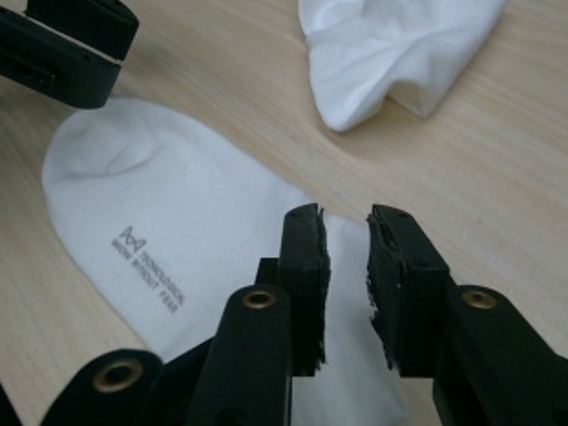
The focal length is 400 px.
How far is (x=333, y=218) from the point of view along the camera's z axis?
155 mm

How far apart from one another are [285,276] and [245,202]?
0.092m

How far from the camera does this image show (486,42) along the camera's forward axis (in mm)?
188

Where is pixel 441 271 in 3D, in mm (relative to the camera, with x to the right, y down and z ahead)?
(27, 10, 66)

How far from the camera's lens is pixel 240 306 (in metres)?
0.070

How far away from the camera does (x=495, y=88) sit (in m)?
0.174

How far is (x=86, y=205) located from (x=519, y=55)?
0.209 metres

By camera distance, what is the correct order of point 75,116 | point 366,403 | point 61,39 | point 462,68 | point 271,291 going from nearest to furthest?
point 271,291, point 366,403, point 61,39, point 462,68, point 75,116

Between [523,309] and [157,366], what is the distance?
0.121m

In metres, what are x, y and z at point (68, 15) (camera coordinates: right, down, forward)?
(-0.092, -0.085, 0.175)

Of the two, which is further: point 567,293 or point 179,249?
point 179,249

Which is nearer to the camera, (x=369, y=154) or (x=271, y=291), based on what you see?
(x=271, y=291)

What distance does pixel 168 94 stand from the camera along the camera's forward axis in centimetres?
20.6

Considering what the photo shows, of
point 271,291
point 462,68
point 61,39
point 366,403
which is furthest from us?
point 462,68

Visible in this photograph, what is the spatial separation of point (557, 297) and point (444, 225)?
1.74 inches

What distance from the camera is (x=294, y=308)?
7.7cm

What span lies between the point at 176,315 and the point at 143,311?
14mm

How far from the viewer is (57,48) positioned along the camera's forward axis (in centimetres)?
14.5

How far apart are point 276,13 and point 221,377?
0.706 feet

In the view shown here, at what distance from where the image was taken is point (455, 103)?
0.174 meters

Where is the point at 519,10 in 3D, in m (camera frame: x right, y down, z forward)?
(0.121, -0.104, 0.194)

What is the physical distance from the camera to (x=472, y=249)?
0.465 feet
